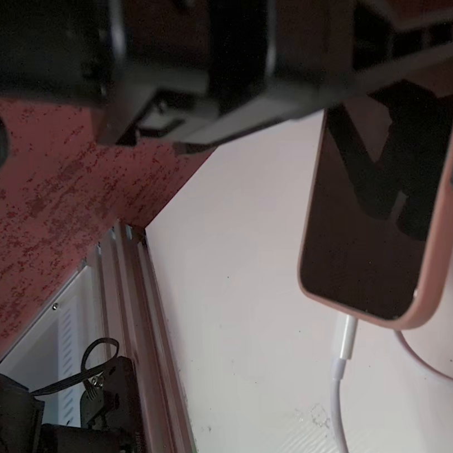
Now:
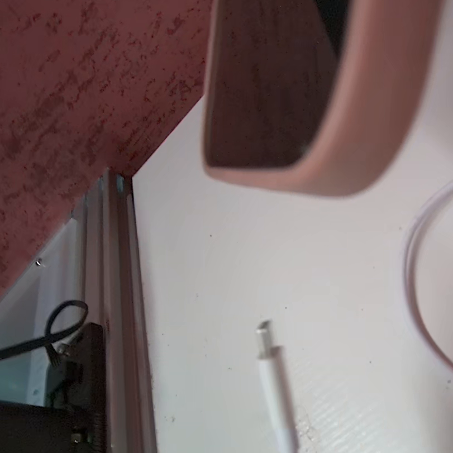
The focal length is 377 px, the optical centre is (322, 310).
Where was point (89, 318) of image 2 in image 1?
[120, 352]
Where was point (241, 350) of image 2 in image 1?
[264, 365]
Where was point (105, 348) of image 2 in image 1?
[137, 378]
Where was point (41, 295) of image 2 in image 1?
[61, 336]
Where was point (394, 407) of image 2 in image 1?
[389, 396]
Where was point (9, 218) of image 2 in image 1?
[27, 268]
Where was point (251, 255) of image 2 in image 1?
[265, 292]
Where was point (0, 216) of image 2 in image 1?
[19, 267]
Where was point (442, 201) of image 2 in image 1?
hidden
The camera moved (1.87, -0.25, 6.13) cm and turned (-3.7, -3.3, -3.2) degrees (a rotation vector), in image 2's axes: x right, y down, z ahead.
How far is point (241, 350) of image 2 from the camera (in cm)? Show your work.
Same point in image 1: (264, 365)
Lens distortion: small
Corrected for the turn = (264, 365) rotated by (3.7, 3.3, 3.2) degrees = (284, 337)
Shift in x = 284 − 241 = 43 px
Pixels from centre = 284 − 322 = -38 px
Depth = (focal length × move right − pixels from centre × move ahead) ÷ shift = (377 × 1.87 − (-38) × 6.13) ÷ 43 = (704.99 − (-232.94)) ÷ 43 = 937.93 ÷ 43 = 21.8 cm
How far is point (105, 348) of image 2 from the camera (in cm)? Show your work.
Same point in image 1: (137, 378)
Lens distortion: small, but non-square pixels can throw off triangulation
Depth ≈ 30.6 cm
